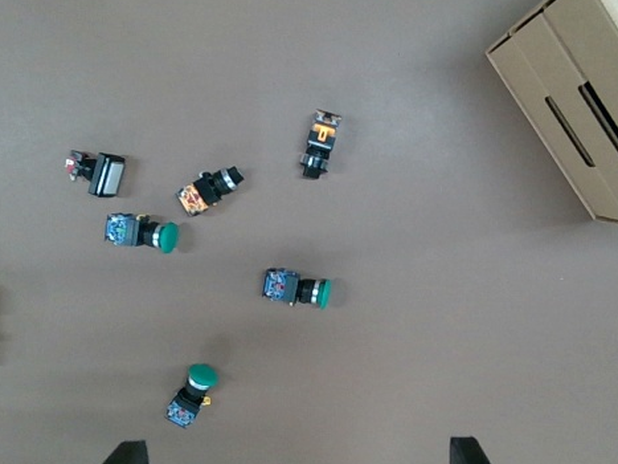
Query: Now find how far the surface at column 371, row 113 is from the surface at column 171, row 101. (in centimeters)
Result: 23.8 centimeters
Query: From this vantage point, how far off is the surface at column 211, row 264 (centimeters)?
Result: 64.7 centimeters
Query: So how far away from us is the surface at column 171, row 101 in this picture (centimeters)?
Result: 62.6 centimeters
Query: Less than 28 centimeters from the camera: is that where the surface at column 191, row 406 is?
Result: nope
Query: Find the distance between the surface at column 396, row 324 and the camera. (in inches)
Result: 25.2 inches
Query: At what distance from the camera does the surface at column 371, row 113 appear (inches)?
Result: 24.1 inches
